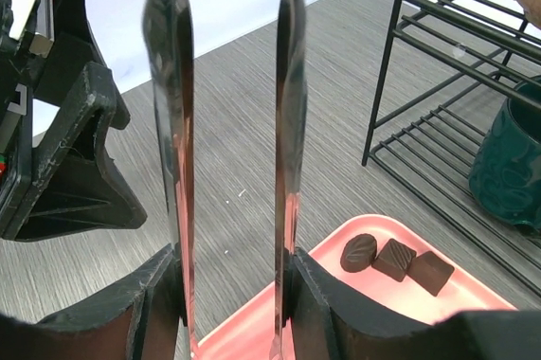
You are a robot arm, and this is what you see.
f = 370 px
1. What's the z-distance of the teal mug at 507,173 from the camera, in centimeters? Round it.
27 cm
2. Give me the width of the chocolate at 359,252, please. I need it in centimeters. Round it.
3 cm
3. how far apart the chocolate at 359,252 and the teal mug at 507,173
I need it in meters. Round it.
0.12 m
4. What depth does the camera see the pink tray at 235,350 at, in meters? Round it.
0.28 m
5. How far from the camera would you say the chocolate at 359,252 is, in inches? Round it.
12 in
